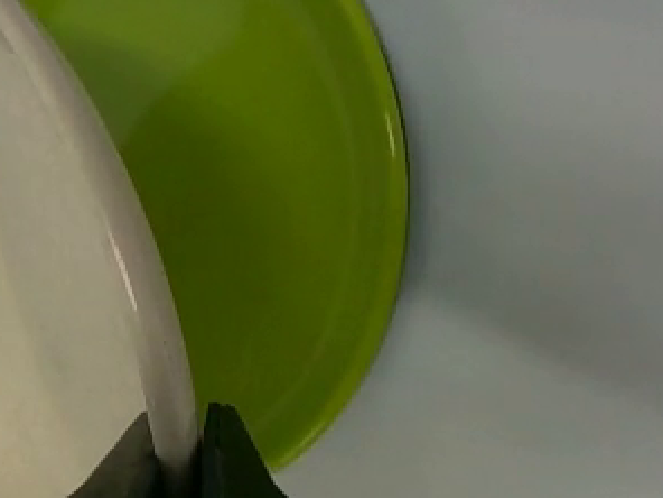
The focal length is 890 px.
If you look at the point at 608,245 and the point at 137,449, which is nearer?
the point at 137,449

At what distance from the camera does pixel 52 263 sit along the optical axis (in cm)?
17.7

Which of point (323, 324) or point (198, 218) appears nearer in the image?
point (323, 324)

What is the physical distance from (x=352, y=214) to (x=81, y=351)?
0.204ft

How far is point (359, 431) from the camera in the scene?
20.0 centimetres

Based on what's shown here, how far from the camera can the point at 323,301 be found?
18.9 centimetres

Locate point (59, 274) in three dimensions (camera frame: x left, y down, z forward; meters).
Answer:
(0.056, 0.005, 0.176)

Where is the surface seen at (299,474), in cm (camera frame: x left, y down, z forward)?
(0.8, 5.4, 20.9)

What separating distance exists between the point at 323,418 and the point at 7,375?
75 mm

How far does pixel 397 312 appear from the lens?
0.19 meters

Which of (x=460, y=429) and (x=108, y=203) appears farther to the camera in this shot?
(x=460, y=429)

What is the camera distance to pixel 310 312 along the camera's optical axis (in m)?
0.19

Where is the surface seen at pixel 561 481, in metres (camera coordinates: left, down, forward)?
(-0.045, 0.046, 0.177)

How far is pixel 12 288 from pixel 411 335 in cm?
8.9

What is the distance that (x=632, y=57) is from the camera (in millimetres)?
167

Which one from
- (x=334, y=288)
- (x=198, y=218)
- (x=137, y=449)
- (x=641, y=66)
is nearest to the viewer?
(x=137, y=449)

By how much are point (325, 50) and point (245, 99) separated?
2.3 centimetres

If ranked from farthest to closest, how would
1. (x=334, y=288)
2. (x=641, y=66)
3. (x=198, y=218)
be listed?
1. (x=198, y=218)
2. (x=334, y=288)
3. (x=641, y=66)

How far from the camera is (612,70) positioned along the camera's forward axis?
0.17m

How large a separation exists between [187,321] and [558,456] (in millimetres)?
90

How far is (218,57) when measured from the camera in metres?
0.20

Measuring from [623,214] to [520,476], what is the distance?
0.182ft

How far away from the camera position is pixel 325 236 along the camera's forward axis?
189mm
